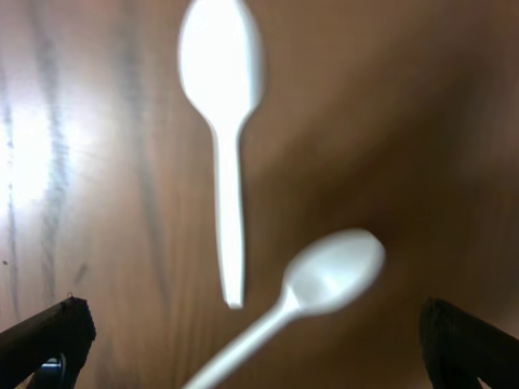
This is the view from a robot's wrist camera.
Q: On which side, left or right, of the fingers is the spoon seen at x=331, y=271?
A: right
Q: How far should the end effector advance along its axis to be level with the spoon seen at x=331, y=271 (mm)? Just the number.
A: 96
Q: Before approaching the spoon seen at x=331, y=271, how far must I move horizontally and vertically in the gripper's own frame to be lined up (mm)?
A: 48 to the right, then 60 down
